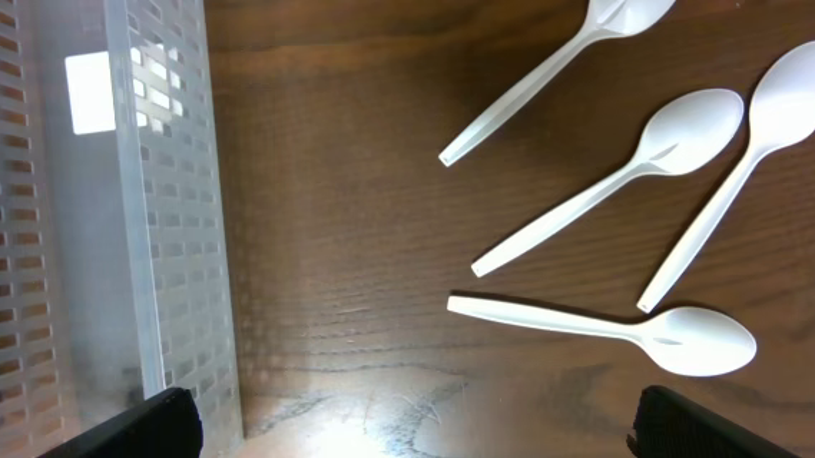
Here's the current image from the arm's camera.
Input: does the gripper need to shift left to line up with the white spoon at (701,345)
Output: No.
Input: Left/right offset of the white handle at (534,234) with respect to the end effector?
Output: 6.8 cm right.
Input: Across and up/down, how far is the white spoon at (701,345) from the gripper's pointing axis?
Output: 15.7 cm right, then 7.6 cm down.
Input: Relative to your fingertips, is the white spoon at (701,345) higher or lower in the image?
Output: Higher.
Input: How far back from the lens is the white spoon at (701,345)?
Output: About 24.8 cm.
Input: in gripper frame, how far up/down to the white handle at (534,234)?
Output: 2.3 cm down.
